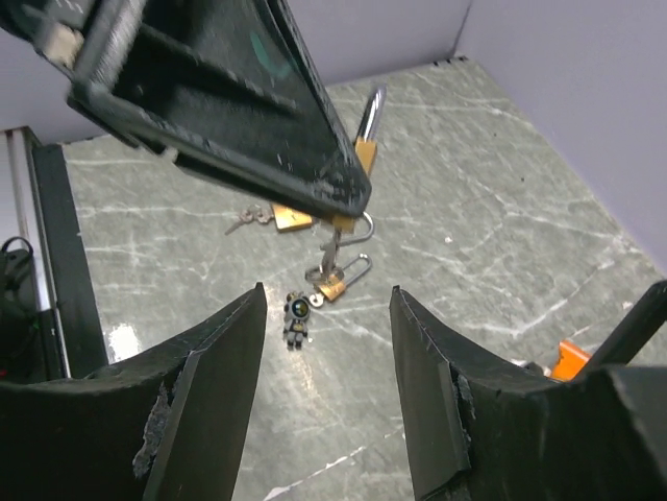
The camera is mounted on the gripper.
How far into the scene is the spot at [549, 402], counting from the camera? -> Approx. 4.0 centimeters.
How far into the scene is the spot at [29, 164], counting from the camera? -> Approx. 53.6 centimeters.
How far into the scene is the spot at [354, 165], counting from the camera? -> Approx. 13.2 centimeters.
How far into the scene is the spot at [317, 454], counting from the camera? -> Approx. 40.8 centimeters.
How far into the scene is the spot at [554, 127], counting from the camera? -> Approx. 67.2 centimeters.
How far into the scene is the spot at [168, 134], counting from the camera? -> Approx. 11.4 centimeters.
